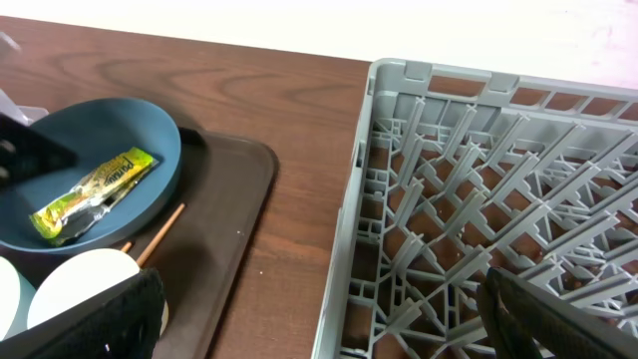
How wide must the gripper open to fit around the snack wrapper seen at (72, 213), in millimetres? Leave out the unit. 48
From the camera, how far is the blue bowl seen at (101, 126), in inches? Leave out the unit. 16.0
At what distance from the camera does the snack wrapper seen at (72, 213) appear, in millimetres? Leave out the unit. 341
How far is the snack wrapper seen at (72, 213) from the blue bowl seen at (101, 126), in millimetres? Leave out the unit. 123
